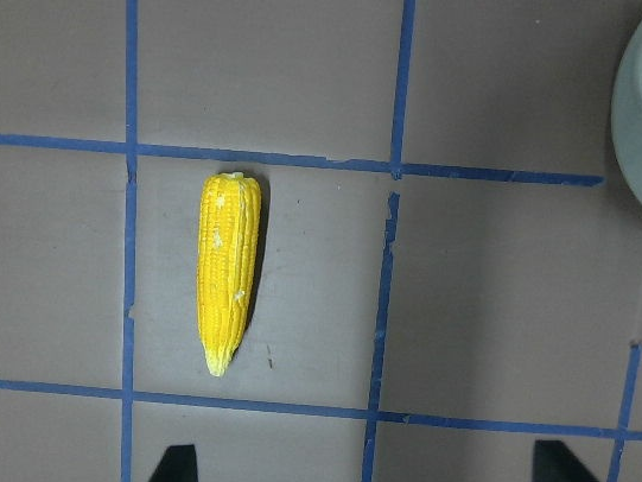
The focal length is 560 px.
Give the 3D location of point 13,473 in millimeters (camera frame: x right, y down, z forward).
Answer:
(-310, 234, 552)

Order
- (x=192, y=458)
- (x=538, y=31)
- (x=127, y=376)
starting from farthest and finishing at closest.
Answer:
(x=127, y=376), (x=538, y=31), (x=192, y=458)

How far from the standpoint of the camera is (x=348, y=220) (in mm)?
495

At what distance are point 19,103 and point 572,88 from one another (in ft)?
1.551

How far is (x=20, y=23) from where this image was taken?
47.2 centimetres

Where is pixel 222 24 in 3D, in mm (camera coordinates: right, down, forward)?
(-82, -180, 467)

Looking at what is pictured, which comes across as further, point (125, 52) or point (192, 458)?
point (125, 52)

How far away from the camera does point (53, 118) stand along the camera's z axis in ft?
1.599

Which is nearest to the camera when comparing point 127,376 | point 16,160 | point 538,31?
point 538,31

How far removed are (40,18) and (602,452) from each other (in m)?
0.643

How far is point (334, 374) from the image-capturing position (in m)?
0.521

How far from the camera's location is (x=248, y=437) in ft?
1.756

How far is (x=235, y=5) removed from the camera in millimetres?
464

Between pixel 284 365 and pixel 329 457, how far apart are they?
105 millimetres

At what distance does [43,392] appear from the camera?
53.2cm

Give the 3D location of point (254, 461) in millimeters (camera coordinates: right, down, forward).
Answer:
(-65, 217, 540)

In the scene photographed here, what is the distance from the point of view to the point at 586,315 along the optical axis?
503 millimetres

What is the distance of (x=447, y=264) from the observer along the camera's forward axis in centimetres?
49.9

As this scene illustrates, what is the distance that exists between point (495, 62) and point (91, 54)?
1.114 feet

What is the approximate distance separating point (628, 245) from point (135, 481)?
519mm

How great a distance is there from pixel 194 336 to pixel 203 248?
101 mm

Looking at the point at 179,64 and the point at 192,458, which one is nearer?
the point at 192,458

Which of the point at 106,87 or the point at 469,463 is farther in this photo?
the point at 469,463
